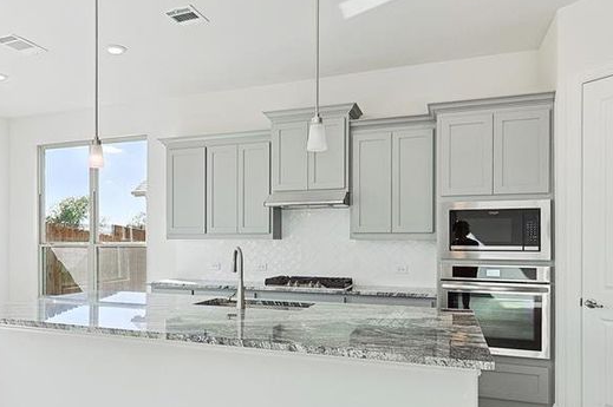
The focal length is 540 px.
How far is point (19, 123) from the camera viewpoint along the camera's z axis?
649 centimetres

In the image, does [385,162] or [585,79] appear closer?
[585,79]

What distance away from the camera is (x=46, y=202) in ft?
21.0

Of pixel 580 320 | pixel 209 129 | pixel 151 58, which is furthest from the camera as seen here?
pixel 209 129

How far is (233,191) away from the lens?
5260 millimetres

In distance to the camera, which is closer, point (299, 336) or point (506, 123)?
point (299, 336)

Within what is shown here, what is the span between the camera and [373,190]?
4.84m

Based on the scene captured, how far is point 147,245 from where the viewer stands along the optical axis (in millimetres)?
5896

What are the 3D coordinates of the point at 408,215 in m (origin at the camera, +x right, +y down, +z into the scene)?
(0.82, 0.11, 4.75)

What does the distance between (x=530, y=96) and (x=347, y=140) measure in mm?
1393

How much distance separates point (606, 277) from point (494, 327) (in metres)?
0.84

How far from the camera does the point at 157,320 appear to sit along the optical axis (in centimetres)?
248

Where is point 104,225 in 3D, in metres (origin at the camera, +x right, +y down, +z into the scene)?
(-2.38, 0.26, 6.12)

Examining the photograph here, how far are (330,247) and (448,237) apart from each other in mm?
1214

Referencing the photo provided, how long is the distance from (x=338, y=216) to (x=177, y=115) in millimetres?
2100

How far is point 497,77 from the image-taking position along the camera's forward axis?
504 centimetres

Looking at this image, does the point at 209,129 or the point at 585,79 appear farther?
the point at 209,129

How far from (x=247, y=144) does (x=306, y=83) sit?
2.82 feet

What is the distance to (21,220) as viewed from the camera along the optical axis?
6.38 m

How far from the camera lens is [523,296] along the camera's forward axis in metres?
4.18

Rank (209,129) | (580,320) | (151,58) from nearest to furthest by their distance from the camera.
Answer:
(580,320), (151,58), (209,129)

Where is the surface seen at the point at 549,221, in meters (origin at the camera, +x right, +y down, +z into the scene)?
(1.69, 0.14, 4.20)

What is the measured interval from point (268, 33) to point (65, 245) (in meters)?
3.76
